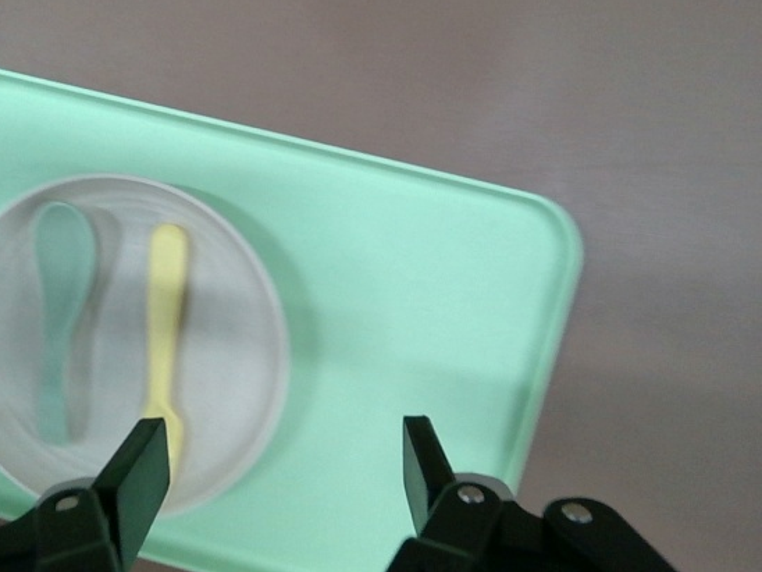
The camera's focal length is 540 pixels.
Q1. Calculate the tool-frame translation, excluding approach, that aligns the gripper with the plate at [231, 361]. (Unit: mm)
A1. The in-plane displacement from the gripper axis to the plate at [231, 361] amounts to 40 millimetres to the left and 29 millimetres down.

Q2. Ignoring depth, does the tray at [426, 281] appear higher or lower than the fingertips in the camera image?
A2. The tray at [426, 281] is higher in the camera image.

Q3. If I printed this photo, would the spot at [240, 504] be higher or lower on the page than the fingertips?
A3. In the photo, the spot at [240, 504] appears lower than the fingertips.

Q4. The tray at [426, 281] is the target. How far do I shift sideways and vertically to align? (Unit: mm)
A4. Roughly 73 millimetres to the right and 20 millimetres up.

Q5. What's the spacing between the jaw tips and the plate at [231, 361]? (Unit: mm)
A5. Estimated at 160 millimetres.

